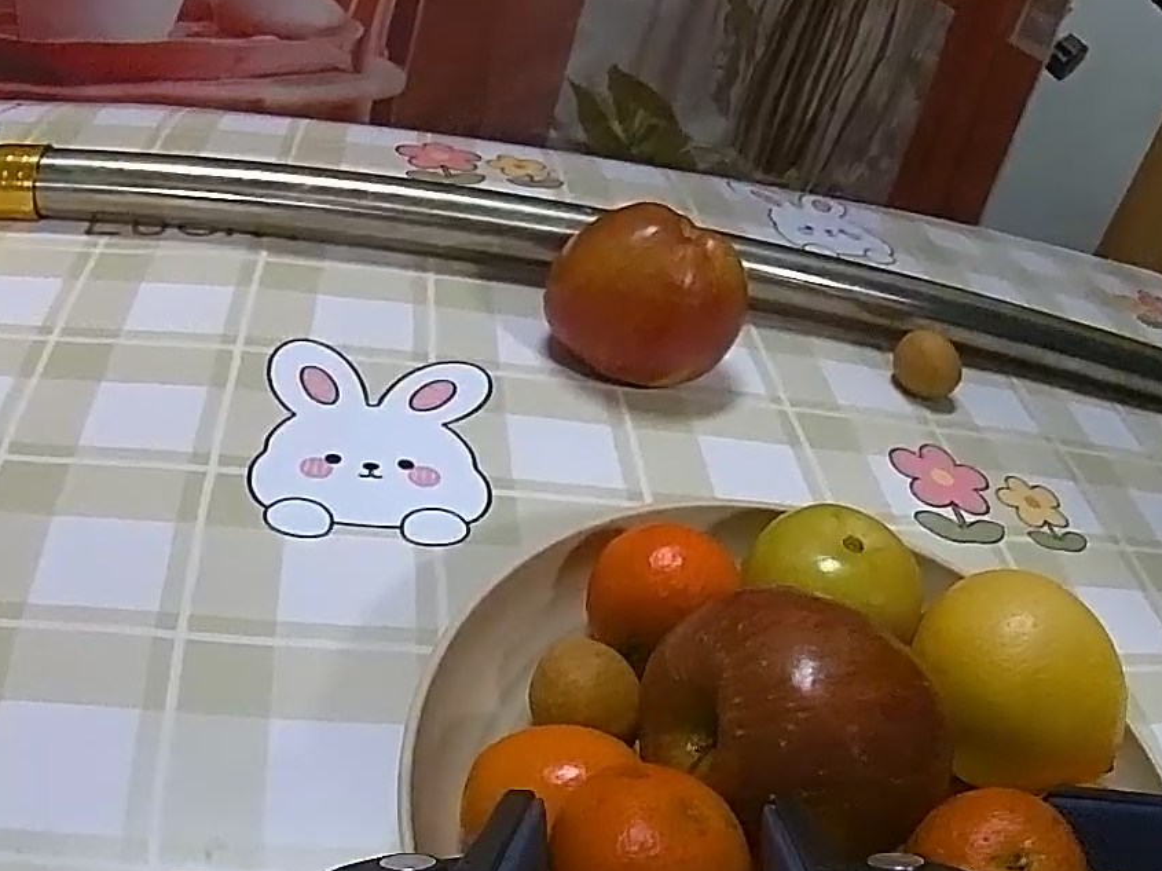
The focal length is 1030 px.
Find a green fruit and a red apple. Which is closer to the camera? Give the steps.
Green fruit: at (832, 552), depth ≈ 24.8 cm
Red apple: at (649, 291), depth ≈ 32.3 cm
Depths: 24.8 < 32.3
Closer: green fruit
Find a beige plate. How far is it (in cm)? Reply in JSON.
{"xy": [473, 695], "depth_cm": 21.9}
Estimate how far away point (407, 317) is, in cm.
34.8
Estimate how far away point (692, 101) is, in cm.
70.0
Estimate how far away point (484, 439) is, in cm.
31.2
